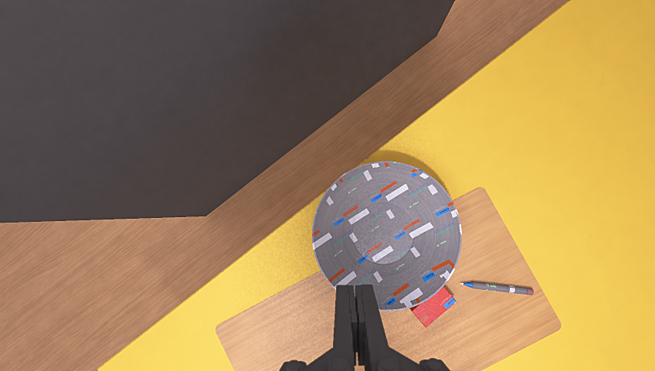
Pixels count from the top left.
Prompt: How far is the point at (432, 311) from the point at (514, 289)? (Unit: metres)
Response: 0.124 m

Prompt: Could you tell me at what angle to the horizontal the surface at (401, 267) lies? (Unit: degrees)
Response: 35 degrees

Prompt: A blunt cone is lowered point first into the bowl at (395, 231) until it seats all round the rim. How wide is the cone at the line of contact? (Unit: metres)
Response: 0.197 m

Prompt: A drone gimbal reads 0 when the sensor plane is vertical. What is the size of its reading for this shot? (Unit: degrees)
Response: 85 degrees

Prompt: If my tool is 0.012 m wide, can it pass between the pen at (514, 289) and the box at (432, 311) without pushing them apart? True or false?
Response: True

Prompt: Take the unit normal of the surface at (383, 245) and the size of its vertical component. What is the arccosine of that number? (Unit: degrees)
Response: 0 degrees

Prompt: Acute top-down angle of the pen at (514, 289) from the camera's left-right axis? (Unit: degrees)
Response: 6 degrees

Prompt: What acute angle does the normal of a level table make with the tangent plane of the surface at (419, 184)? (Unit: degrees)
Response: 48 degrees

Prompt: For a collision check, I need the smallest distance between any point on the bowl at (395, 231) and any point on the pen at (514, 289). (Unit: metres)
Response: 0.054 m

